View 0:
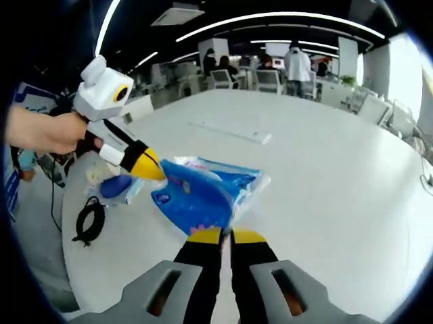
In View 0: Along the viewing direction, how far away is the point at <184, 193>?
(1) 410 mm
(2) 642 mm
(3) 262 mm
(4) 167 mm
4
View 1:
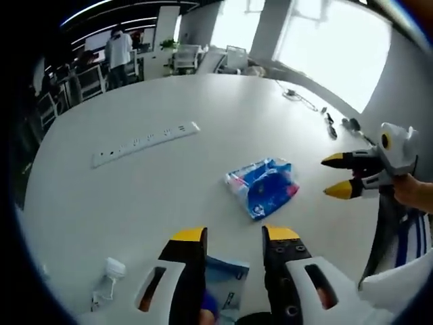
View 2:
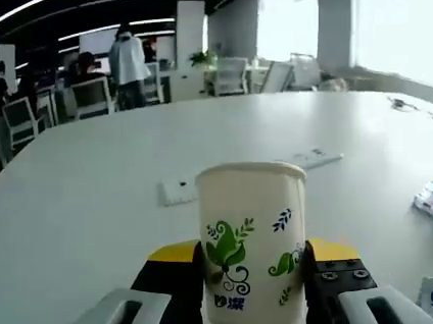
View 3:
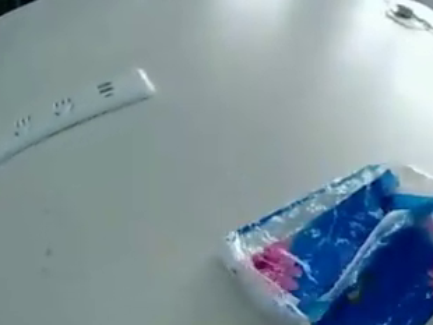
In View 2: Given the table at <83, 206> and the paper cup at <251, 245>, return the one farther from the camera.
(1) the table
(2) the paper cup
1
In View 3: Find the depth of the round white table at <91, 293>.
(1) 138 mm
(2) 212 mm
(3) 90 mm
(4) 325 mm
1
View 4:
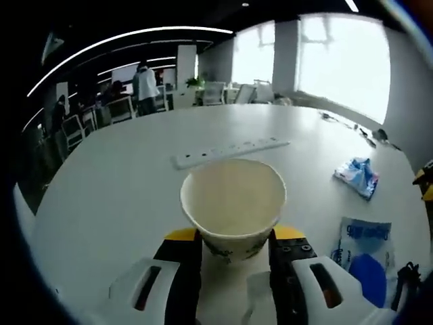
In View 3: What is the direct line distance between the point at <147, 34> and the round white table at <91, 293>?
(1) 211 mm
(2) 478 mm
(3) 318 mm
3
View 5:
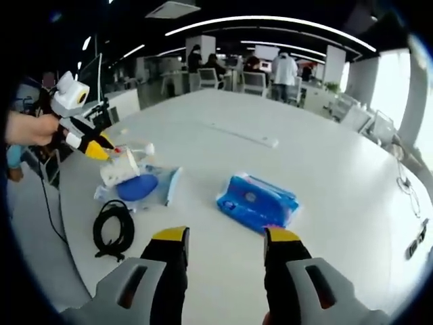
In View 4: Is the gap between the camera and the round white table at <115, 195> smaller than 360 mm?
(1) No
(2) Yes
2
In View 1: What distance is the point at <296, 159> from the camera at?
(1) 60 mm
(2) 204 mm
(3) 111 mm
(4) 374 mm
4
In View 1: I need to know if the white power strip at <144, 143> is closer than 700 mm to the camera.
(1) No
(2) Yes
2
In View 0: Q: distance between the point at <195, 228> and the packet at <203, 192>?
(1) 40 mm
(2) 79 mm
1
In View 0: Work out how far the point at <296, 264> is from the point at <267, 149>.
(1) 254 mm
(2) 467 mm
1
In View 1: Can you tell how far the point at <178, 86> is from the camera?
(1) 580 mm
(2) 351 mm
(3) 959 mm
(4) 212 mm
1
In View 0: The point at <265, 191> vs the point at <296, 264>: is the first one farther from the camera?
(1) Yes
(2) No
1
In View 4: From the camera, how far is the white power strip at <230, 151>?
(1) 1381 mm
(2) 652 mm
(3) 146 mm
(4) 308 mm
4
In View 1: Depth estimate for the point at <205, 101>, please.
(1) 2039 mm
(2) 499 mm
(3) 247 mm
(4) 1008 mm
2
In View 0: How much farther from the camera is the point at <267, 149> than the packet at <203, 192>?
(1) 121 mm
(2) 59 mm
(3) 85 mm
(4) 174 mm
4
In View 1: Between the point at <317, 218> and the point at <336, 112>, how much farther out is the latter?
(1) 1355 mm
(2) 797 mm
2
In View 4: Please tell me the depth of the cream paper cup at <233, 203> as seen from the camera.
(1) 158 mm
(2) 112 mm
2
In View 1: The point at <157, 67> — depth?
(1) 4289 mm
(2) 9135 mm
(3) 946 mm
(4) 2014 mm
4
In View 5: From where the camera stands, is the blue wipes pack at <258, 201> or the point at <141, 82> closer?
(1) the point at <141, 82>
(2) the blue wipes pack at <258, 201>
2
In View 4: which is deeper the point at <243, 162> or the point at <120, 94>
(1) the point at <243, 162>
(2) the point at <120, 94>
2
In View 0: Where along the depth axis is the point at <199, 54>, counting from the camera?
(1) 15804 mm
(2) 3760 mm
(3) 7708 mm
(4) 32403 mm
2
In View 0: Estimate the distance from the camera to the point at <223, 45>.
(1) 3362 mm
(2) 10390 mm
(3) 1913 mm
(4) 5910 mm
1
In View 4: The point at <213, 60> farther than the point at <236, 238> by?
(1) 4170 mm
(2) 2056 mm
1
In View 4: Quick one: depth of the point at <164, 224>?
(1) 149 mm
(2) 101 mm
1
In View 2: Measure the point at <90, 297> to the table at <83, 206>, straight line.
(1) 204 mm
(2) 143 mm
2
